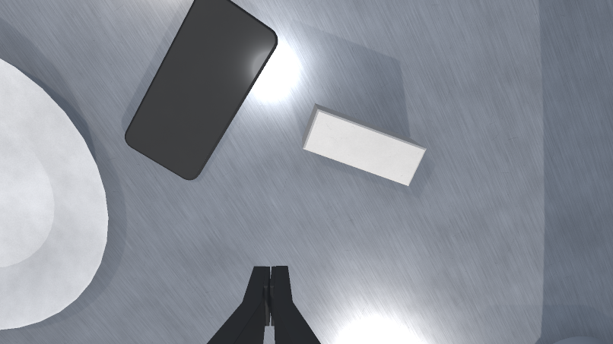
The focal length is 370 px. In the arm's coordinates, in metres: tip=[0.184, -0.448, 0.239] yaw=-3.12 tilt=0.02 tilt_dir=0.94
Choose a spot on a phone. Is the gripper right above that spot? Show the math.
Phone: pixel (200, 86)
Spot straight below the gripper: (282, 179)
Error right in the image ≈ -0.062 m
Error up in the image ≈ 0.081 m
Image right, in the arm's axes = (cos(yaw), sin(yaw)) = (cos(-3.12), sin(-3.12)) = (-1.000, -0.022)
Image up, in the arm's axes = (-sin(yaw), cos(yaw)) = (0.022, -1.000)
Move = error right × image right + error up × image up = -0.062 × (-1.000, -0.022) + 0.081 × (0.022, -1.000) = (0.064, -0.080) m
New position = tip + move = (0.184, -0.448) + (0.064, -0.080) = (0.248, -0.528) m
Distance to move = √(0.064² + (-0.080)²) = 0.102 m
Lined up (within 0.02 m)? 0.102 ≥ 0.02, so no
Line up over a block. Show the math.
Block: pixel (362, 145)
Spot straight below the gripper: (282, 179)
Error right in the image ≈ 0.060 m
Error up in the image ≈ 0.039 m
Image right, in the arm's axes = (cos(yaw), sin(yaw)) = (cos(-3.12), sin(-3.12)) = (-1.000, -0.022)
Image up, in the arm's axes = (-sin(yaw), cos(yaw)) = (0.022, -1.000)
Move = error right × image right + error up × image up = 0.060 × (-1.000, -0.022) + 0.039 × (0.022, -1.000) = (-0.059, -0.040) m
New position = tip + move = (0.184, -0.448) + (-0.059, -0.040) = (0.125, -0.488) m
Distance to move = √((-0.059)² + (-0.040)²) = 0.071 m
Lined up already (within 0.02 m)? 0.071 ≥ 0.02, so no
